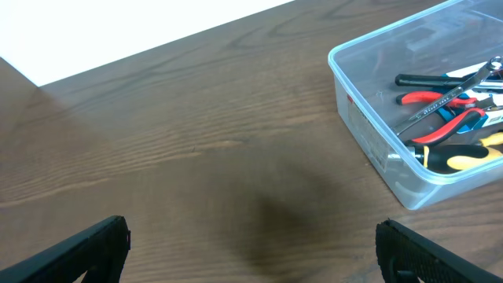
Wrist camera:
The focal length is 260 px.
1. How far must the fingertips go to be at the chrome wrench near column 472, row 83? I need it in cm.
Looks like 34 cm.
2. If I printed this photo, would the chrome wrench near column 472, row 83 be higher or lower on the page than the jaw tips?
The chrome wrench near column 472, row 83 is higher in the photo.
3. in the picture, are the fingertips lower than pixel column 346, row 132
Yes.
